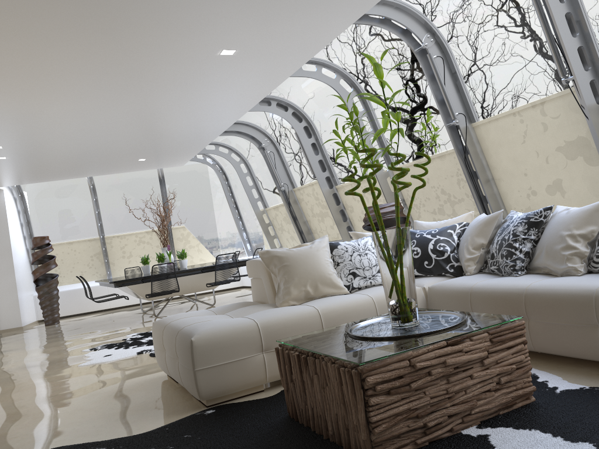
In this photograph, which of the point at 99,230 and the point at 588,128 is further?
the point at 99,230

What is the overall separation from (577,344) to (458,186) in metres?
3.52

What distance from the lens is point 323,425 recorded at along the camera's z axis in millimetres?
2449

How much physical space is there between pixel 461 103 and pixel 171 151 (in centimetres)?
561

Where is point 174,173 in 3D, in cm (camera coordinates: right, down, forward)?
(-294, -121, 1222)

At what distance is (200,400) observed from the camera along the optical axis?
10.6ft

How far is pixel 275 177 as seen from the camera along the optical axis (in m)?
9.77

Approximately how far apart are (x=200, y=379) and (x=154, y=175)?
9589 mm

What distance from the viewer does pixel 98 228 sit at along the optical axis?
38.9 ft

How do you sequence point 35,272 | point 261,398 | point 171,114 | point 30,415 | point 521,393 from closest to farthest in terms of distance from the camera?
point 521,393
point 261,398
point 30,415
point 171,114
point 35,272

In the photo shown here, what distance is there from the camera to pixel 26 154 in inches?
317

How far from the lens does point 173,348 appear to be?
3659mm

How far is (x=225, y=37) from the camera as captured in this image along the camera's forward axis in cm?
478

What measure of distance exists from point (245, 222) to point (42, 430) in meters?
9.54

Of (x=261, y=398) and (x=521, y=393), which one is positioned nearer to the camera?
(x=521, y=393)

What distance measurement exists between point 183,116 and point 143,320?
371 cm

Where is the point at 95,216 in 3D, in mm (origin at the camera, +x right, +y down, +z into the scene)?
(-4634, -180, 11793)

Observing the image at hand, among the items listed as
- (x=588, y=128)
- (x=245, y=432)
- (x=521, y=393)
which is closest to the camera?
(x=521, y=393)

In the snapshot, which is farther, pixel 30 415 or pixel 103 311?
pixel 103 311

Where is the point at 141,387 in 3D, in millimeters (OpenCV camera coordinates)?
(-1236, 1277, 4053)

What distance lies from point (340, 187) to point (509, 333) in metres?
6.02

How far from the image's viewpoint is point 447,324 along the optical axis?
2.62 m

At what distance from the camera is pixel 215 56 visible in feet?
17.0
